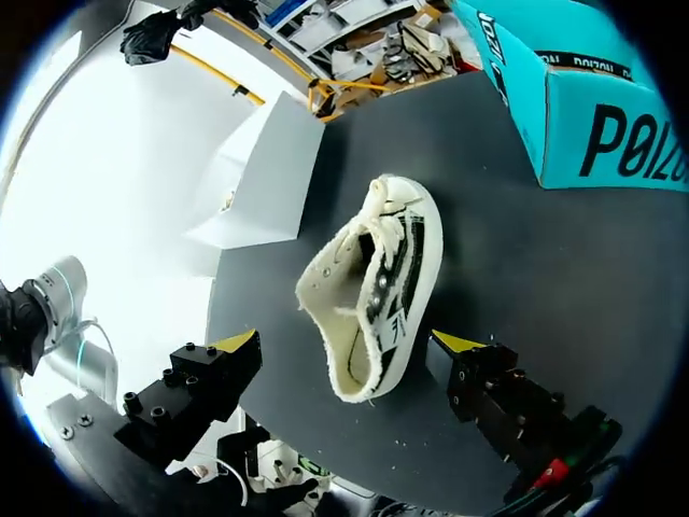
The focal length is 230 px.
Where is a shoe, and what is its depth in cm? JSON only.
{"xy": [364, 290], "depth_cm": 17.2}
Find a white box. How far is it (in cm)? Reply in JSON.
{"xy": [252, 191], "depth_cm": 33.7}
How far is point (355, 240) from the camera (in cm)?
23.1
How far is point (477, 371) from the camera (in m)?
0.064
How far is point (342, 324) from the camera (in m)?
0.249
